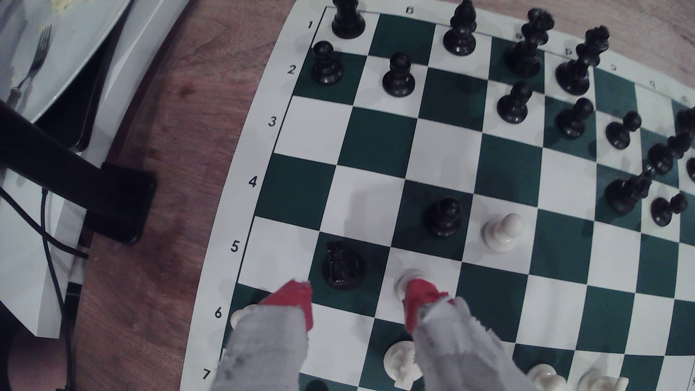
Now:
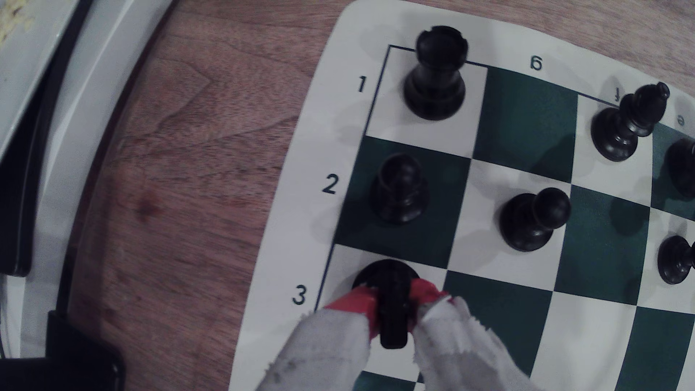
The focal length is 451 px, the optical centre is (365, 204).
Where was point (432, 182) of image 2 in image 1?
[345, 66]
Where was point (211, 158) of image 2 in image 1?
[227, 63]
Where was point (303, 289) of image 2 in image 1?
[274, 118]
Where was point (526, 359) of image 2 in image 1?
[401, 153]
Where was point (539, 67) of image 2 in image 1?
[411, 12]
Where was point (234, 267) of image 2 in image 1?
[236, 112]
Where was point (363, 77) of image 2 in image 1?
[311, 21]
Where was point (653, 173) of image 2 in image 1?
[490, 63]
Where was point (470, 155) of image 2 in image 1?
[366, 54]
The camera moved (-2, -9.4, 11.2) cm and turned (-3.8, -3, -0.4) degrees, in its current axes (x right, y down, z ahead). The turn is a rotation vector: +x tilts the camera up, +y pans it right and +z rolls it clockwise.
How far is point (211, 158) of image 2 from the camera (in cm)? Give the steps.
Same point in image 1: (227, 63)
Lens distortion: too large to triangulate
Depth by eye ≈ 15.4 cm
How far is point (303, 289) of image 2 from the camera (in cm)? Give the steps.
Same point in image 1: (274, 118)
Lens distortion: small
Corrected for the turn = (274, 118) rotated by (3.8, 3, 0.4) degrees = (298, 87)
Disparity in y = 87 - 289 = -202 px
Pixels from centre = 87 - 204 = -117 px
Depth = (focal length × move down - pixels from centre × move ahead) / disparity = (451 × (-9.4) - (-117) × 11.2) / (-202) = (-4239.4 - (-1310.4)) / (-202) = -2929 / (-202) = 14.5 cm
